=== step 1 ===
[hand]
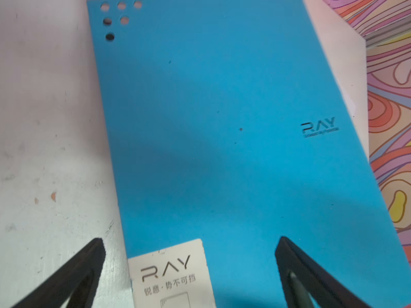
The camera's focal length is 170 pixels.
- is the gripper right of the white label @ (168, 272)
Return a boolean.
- true
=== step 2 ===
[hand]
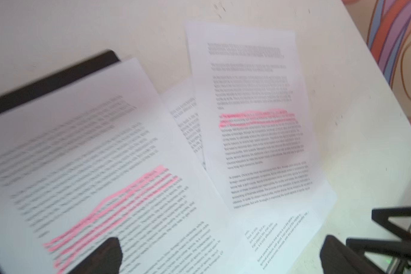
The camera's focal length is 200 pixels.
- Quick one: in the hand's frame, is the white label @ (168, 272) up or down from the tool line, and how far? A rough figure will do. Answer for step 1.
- 0.05 m down
